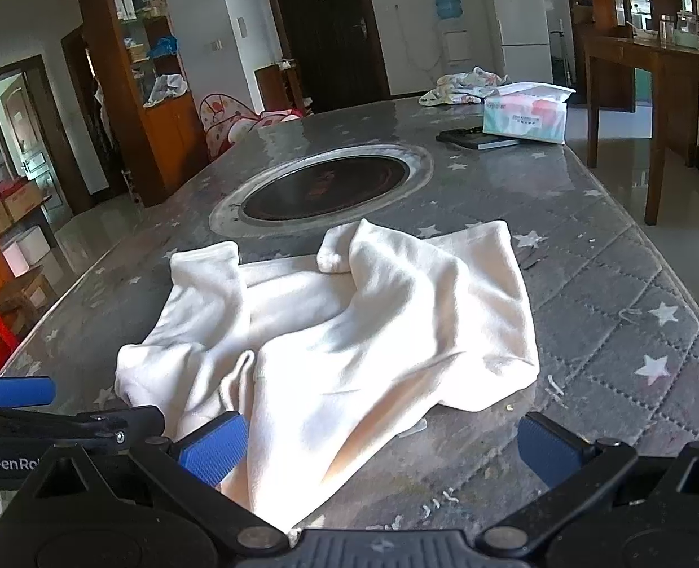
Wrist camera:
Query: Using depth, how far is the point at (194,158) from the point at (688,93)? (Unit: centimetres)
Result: approximately 393.2 centimetres
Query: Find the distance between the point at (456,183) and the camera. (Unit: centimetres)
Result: approximately 45.8 centimetres
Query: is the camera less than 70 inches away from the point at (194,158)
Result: no
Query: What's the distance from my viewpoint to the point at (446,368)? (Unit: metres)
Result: approximately 0.189 metres
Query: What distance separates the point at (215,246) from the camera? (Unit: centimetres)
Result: approximately 43.0 centimetres
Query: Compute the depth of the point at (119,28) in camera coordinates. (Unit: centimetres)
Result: approximately 252.5 centimetres
